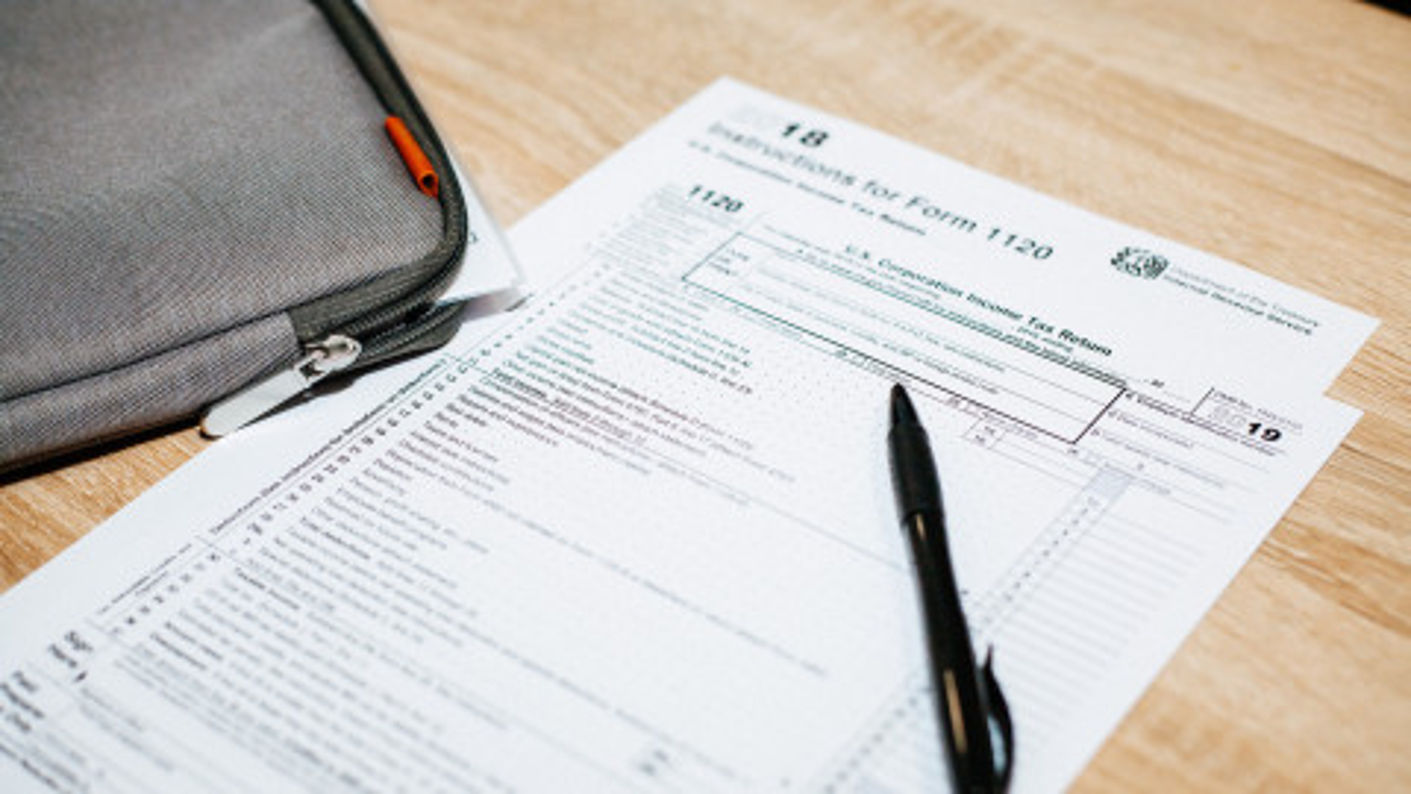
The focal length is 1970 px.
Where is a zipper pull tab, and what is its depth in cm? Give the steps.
Location: (280, 386)
Edges: (201, 430), (357, 342)
Size in the image = √((357 - 201)² + (430 - 342)²) = 179 px
Real size ≈ 4.0 cm
Distance from the camera = focal length × real size / size in the image = 1970 × 4.0 / 179 = 44.0 cm
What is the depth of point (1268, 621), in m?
0.403
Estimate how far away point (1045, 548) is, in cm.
41.2
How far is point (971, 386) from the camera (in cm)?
44.3
